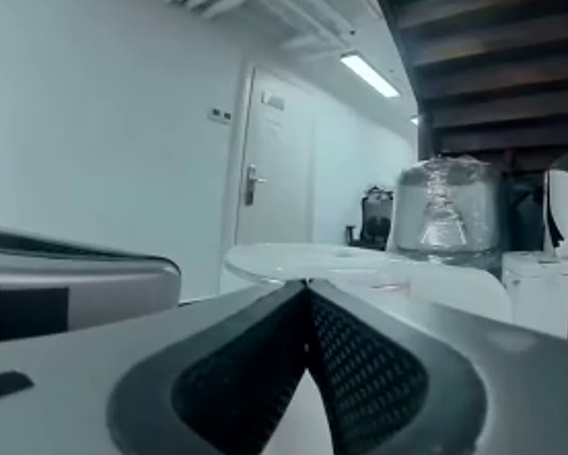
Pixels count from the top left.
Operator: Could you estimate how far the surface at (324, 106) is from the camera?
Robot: roughly 3.4 m
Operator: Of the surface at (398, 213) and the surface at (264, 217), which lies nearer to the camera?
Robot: the surface at (398, 213)
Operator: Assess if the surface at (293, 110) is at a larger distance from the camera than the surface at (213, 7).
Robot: yes
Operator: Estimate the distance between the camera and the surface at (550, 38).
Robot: roughly 1.2 m
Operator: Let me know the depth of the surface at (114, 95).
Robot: roughly 1.7 m
